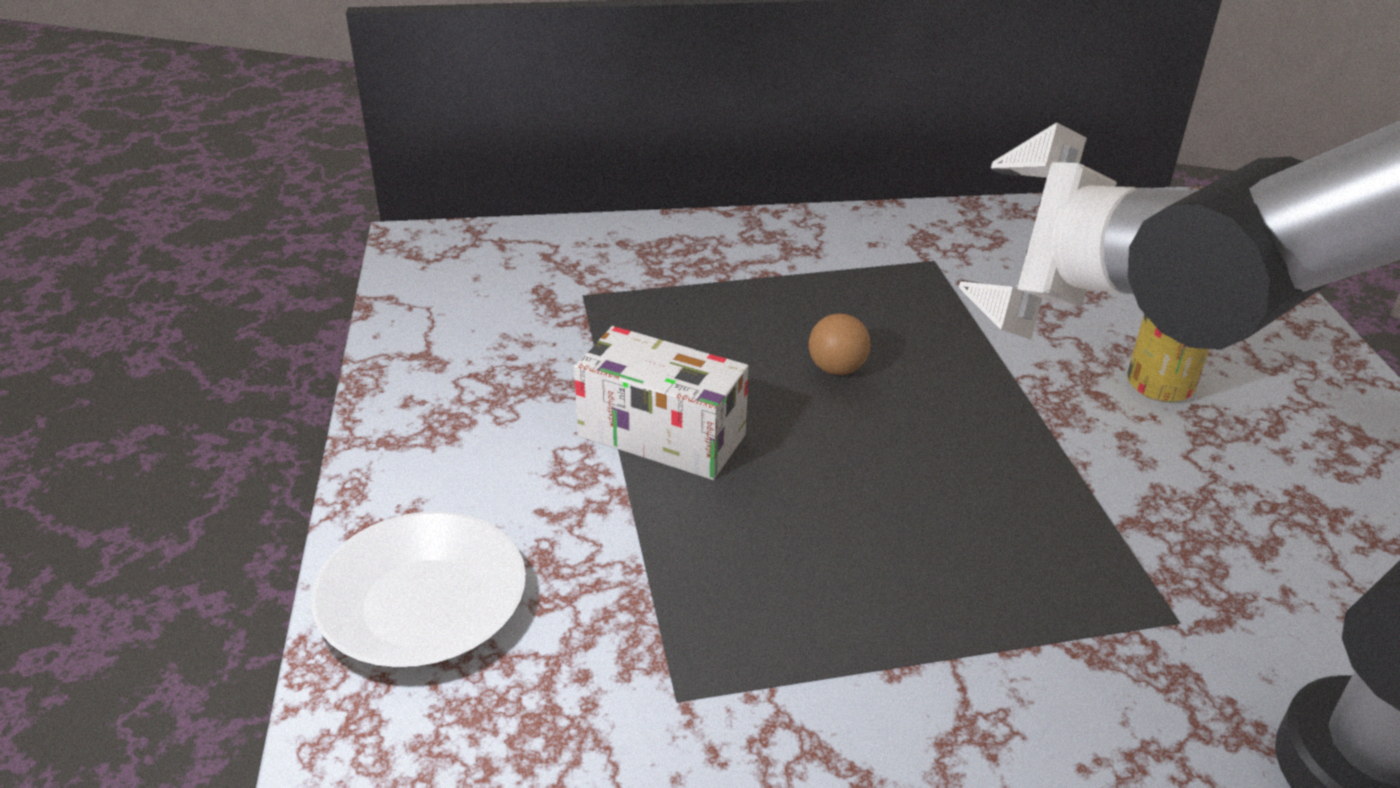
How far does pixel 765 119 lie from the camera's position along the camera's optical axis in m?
1.457

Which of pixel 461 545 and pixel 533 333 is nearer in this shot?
pixel 461 545

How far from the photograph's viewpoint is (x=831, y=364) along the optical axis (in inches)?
43.38

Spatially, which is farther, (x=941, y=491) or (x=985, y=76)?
(x=985, y=76)

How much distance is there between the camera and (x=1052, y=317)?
1.214 meters

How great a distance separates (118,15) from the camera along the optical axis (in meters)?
3.772

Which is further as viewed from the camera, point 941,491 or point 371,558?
point 941,491

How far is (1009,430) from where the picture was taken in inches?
42.08

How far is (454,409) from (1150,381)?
0.630m

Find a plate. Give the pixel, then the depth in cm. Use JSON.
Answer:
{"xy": [418, 589], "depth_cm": 90.5}

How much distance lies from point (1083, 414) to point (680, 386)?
1.241 feet

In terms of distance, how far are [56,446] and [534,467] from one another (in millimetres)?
1594

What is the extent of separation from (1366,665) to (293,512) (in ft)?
5.807

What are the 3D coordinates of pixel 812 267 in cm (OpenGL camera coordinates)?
(12.0, 13.5, -128.3)

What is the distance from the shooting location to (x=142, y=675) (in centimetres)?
181.1

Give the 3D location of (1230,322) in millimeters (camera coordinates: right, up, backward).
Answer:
(298, 40, -676)

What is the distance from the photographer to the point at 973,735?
81.3cm

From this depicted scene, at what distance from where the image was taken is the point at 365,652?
0.839 metres

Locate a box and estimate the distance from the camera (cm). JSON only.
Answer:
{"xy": [662, 401], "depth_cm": 98.5}
